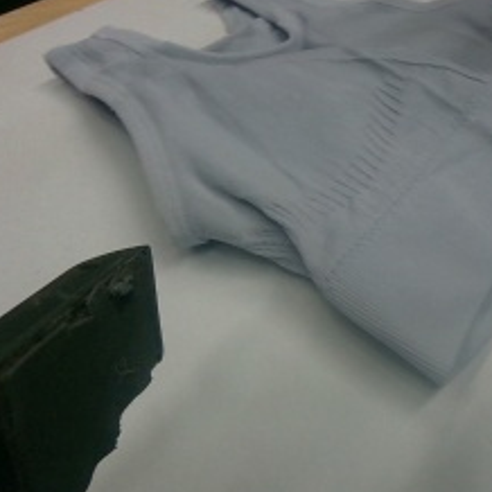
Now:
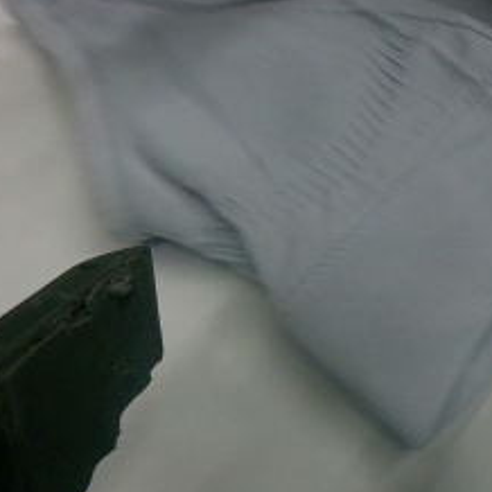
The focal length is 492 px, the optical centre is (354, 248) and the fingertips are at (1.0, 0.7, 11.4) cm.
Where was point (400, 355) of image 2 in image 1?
[421, 316]
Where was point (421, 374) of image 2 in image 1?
[439, 329]
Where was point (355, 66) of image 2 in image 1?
[362, 101]
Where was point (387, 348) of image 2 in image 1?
[410, 311]
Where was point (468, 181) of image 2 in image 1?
[459, 187]
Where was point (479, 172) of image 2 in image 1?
[468, 180]
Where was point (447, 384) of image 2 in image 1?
[460, 337]
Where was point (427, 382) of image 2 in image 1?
[444, 335]
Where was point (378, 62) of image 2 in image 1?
[380, 97]
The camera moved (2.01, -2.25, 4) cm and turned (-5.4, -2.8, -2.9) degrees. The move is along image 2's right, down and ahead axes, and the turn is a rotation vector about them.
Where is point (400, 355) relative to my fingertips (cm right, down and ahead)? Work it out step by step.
In image 1: (421, 316)
Lens distortion: small
Without the rotation = (421, 316) rotated by (5.4, 2.8, 2.9) degrees = (443, 273)
Disparity in y = 273 − 355 = -82 px
Pixels from centre = 273 − 248 = 25 px
Depth = (focal length × move down − pixels from centre × move ahead) ÷ disparity = (492 × (-2.25) − 25 × 4) ÷ (-82) = (-1107 − 100) ÷ (-82) = -1207 ÷ (-82) = 14.7 cm
Right of the camera = (x − centre x) × depth ÷ focal length = (400 − 354) × 14.7 ÷ 492 = 1.4 cm
Down from the camera = (y − centre y) × depth ÷ focal length = (355 − 248) × 14.7 ÷ 492 = 3.2 cm
From the fingertips = (right, down, depth) − fingertips = (1.4, 3.2, 14.7) − (1.0, 0.7, 11.4) = (0.4, 2.5, 3.3) cm
If I closed now, would that point be between the fingertips? no
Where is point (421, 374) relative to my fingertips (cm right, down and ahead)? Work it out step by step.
In image 1: (439, 329)
Lens distortion: small
Without the rotation = (439, 329) rotated by (5.4, 2.8, 2.9) degrees = (460, 287)
Disparity in y = 287 − 374 = -87 px
Pixels from centre = 287 − 248 = 39 px
Depth = (focal length × move down − pixels from centre × move ahead) ÷ disparity = (492 × (-2.25) − 39 × 4) ÷ (-87) = (-1107 − 156) ÷ (-87) = -1263 ÷ (-87) = 14.5 cm
Right of the camera = (x − centre x) × depth ÷ focal length = (421 − 354) × 14.5 ÷ 492 = 2.0 cm
Down from the camera = (y − centre y) × depth ÷ focal length = (374 − 248) × 14.5 ÷ 492 = 3.7 cm
From the fingertips = (right, down, depth) − fingertips = (2.0, 3.7, 14.5) − (1.0, 0.7, 11.4) = (1.0, 3.0, 3.1) cm
If I closed now, would that point be between the fingertips? no
